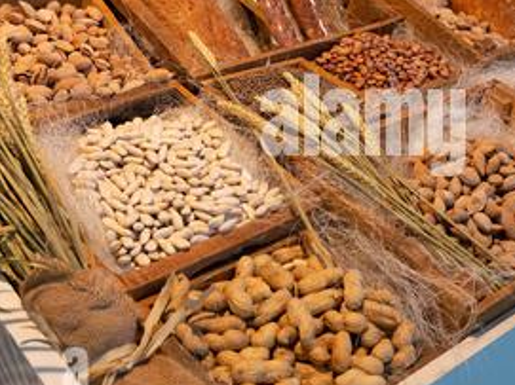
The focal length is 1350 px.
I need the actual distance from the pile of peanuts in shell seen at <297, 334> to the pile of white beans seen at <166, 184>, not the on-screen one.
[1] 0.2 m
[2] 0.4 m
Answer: [1]
